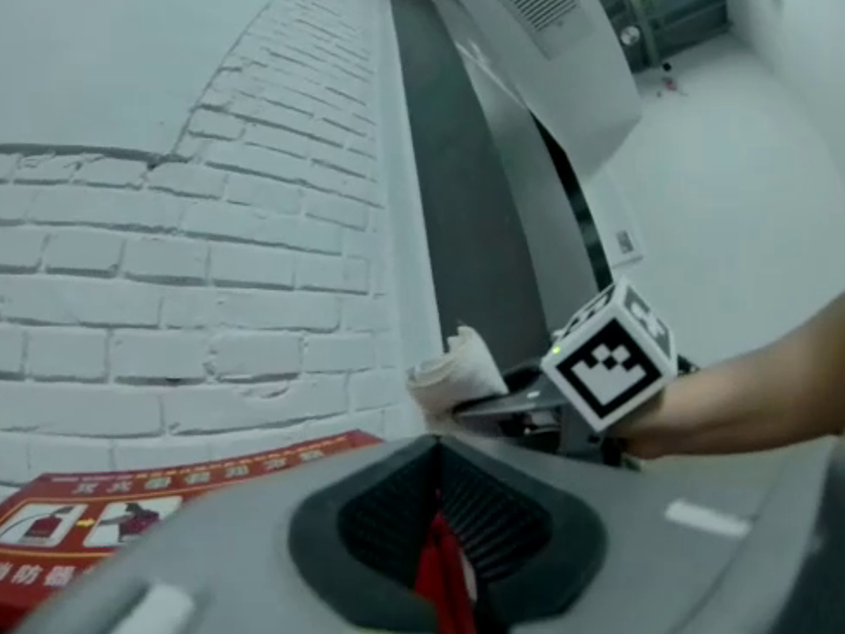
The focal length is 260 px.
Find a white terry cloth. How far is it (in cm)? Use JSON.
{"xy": [462, 375], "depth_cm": 22.6}
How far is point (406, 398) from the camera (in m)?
0.430
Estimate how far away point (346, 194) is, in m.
0.453
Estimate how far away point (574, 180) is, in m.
2.596
